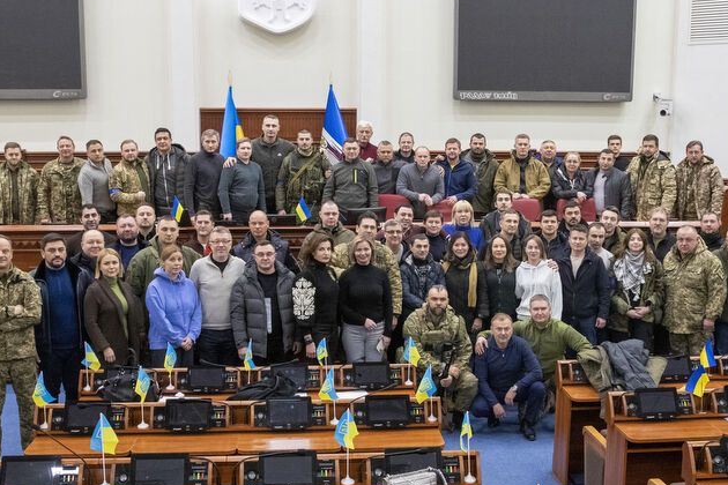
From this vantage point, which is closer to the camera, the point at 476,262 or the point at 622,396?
the point at 622,396

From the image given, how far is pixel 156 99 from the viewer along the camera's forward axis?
11.1 metres

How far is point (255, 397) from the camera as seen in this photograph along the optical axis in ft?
18.0

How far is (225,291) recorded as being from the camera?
6.60 metres

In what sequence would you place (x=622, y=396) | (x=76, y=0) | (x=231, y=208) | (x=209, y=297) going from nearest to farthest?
(x=622, y=396)
(x=209, y=297)
(x=231, y=208)
(x=76, y=0)

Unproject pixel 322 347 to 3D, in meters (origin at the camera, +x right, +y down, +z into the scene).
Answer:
(-0.30, 0.76, 6.06)

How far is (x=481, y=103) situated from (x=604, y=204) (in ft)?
8.19

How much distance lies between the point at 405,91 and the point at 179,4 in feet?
10.2

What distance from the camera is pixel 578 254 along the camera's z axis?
735 centimetres

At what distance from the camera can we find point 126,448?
15.7 feet

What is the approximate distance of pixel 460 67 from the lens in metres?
11.1

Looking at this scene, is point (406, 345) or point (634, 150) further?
point (634, 150)

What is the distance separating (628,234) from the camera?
7.73 metres

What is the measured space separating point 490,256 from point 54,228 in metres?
4.19

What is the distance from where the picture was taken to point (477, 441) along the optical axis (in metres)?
6.89

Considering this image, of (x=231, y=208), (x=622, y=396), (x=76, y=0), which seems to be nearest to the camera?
(x=622, y=396)

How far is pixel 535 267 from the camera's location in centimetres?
719

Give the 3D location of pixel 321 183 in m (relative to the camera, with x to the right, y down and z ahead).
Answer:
(-0.45, -0.64, 9.07)

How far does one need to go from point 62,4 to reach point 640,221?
24.8 ft

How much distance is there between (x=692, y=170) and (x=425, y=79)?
367 cm

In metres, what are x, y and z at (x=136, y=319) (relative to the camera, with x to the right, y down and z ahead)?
(-1.75, 0.60, 6.47)

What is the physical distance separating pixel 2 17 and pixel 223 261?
600 cm
